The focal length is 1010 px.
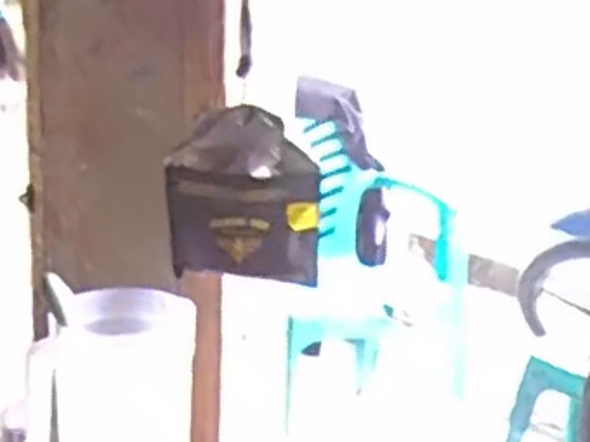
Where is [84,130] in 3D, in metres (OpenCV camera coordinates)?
(-0.262, -0.112, 1.243)

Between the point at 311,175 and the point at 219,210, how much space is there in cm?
9.5

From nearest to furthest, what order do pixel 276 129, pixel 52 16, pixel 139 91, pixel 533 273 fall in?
pixel 276 129 → pixel 139 91 → pixel 52 16 → pixel 533 273

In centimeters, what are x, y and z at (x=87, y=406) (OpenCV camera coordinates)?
(-19.1, 17.1, 92.7)

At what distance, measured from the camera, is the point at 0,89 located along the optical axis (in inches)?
89.56

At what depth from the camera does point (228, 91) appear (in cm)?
96.9

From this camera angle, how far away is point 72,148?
124.2 centimetres

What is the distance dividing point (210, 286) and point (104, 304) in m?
0.107

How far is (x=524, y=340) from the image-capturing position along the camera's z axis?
2663 mm

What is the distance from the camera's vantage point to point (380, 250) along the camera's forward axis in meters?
2.891

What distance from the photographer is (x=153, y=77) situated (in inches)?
40.10

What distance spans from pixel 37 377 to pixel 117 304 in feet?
0.486

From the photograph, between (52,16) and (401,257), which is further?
(401,257)

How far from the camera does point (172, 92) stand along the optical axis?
1034 mm

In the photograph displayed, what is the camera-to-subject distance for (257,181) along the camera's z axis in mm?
927

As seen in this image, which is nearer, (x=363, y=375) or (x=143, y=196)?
(x=143, y=196)

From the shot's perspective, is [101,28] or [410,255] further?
[410,255]

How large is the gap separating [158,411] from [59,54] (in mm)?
506

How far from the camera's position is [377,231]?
2864 millimetres

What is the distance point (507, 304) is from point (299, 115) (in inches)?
29.51

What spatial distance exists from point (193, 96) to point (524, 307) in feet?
5.784

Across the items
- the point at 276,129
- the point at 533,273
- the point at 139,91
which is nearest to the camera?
the point at 276,129

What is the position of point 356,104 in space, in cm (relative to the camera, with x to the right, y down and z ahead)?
(17.9, -33.9, 295.6)
